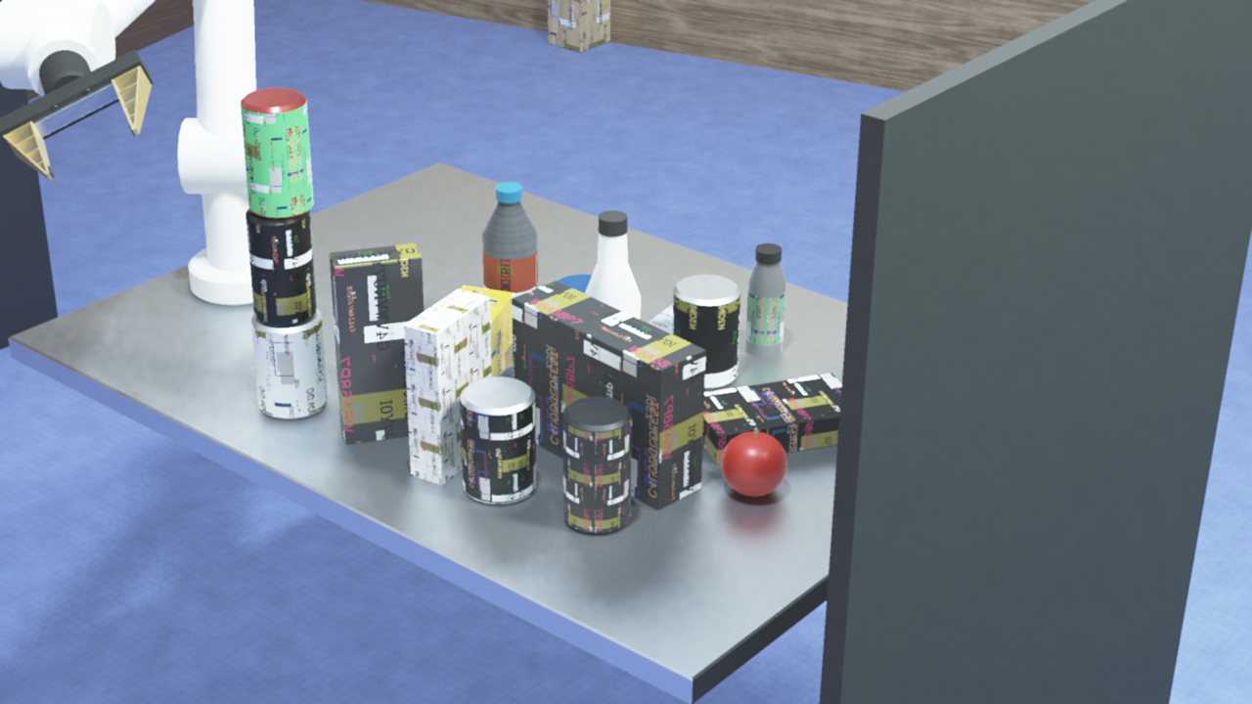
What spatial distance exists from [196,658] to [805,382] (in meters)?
1.163

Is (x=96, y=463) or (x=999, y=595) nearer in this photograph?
(x=999, y=595)

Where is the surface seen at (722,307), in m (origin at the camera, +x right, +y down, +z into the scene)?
(0.105, -0.048, 2.128)

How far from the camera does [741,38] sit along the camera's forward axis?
16.837 ft

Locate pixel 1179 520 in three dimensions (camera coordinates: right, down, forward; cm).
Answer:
(59.7, 18.2, 211.4)

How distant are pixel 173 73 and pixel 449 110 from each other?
77.0 centimetres

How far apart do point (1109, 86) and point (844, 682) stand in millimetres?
539

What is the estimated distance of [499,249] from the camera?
2.204m

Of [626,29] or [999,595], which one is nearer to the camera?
[999,595]

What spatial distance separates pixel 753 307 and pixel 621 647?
583 mm

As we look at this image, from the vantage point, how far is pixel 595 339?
193.5 cm

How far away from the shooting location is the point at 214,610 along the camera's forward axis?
294.3 cm

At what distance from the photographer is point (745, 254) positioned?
13.447 feet

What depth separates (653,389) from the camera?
6.215ft

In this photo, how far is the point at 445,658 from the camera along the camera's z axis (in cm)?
284.4

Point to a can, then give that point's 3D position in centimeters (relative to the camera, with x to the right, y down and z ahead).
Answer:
(597,464), at (-2.8, 10.8, 187.0)

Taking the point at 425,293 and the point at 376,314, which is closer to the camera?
the point at 376,314

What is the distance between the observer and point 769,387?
2.108 metres
